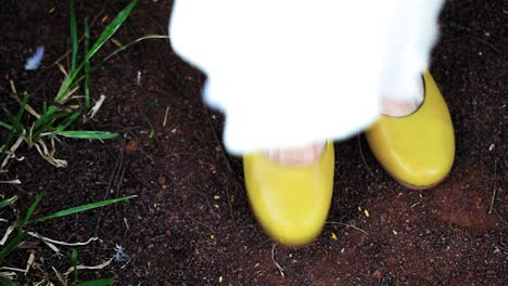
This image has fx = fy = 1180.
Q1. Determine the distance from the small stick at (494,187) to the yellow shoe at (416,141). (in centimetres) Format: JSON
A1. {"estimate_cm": 11}

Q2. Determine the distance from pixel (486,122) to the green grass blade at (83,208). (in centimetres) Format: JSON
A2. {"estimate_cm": 44}

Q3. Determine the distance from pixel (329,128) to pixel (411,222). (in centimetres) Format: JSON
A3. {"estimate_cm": 21}

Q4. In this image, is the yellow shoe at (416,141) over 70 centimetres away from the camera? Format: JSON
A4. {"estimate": true}

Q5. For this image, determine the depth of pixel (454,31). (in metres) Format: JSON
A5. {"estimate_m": 1.32}

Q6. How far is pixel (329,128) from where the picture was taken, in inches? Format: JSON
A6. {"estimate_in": 42}

